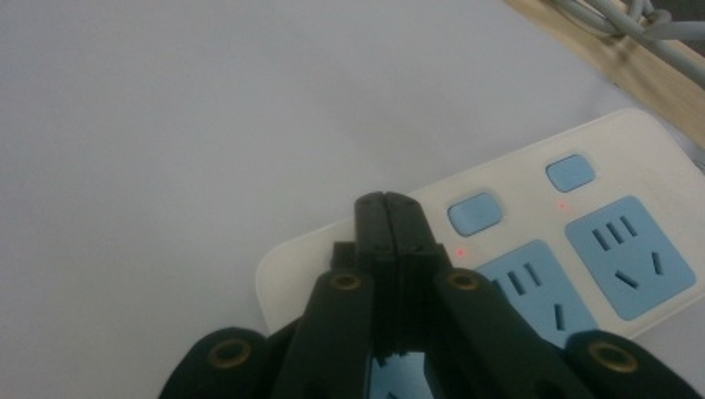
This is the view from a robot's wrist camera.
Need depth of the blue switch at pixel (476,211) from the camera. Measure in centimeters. It's 12.1 cm away.
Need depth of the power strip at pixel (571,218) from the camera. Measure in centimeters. It's 12.4 cm away.
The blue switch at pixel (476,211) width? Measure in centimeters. Probably around 1.1 cm.
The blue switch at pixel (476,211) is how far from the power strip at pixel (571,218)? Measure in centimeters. Roughly 3.4 cm.
